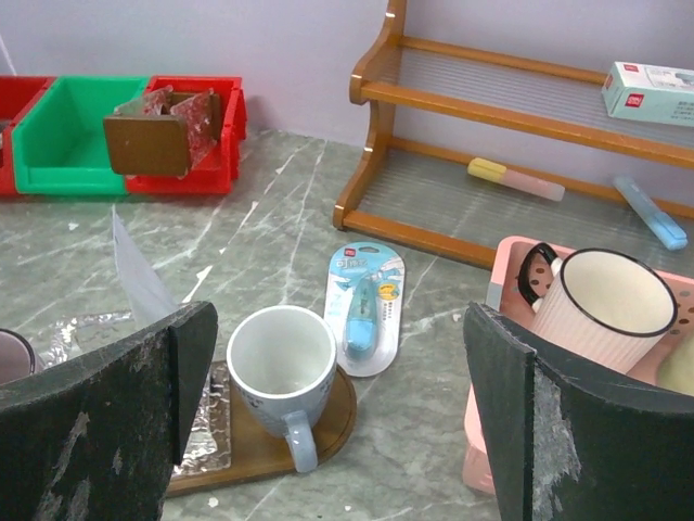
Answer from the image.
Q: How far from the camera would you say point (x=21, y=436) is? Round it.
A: 0.06 meters
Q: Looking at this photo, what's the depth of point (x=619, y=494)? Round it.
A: 0.06 meters
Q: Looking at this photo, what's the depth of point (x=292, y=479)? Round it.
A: 0.35 meters
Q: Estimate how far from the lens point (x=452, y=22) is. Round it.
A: 0.52 meters
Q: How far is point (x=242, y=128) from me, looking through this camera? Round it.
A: 0.64 meters
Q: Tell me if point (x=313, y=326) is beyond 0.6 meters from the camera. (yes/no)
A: no
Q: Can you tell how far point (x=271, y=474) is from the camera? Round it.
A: 0.34 meters
